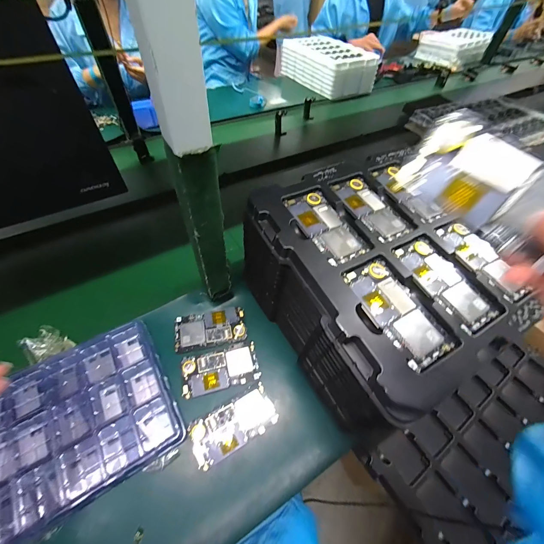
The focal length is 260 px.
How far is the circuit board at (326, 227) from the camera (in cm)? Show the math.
Opposite edges: (297, 196), (351, 260)
True span ≈ 11.5 cm
Span in the image = √((351 - 297)² + (260 - 196)²) = 84 px
Distance = focal length × true span / span in the image = 260 × 11.5 / 84 = 35.6 cm
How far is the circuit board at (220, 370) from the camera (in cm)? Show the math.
Opposite edges: (182, 381), (257, 360)
True span ≈ 12.9 cm
Span in the image = √((257 - 182)² + (381 - 360)²) = 78 px
Distance = focal length × true span / span in the image = 260 × 12.9 / 78 = 43.0 cm
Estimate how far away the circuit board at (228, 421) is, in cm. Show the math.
Opposite edges: (192, 452), (271, 400)
True span ≈ 14.2 cm
Span in the image = √((271 - 192)² + (452 - 400)²) = 95 px
Distance = focal length × true span / span in the image = 260 × 14.2 / 95 = 38.9 cm
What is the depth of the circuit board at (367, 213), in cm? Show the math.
Opposite edges: (343, 181), (400, 237)
True span ≈ 11.7 cm
Span in the image = √((400 - 343)² + (237 - 181)²) = 80 px
Distance = focal length × true span / span in the image = 260 × 11.7 / 80 = 38.0 cm
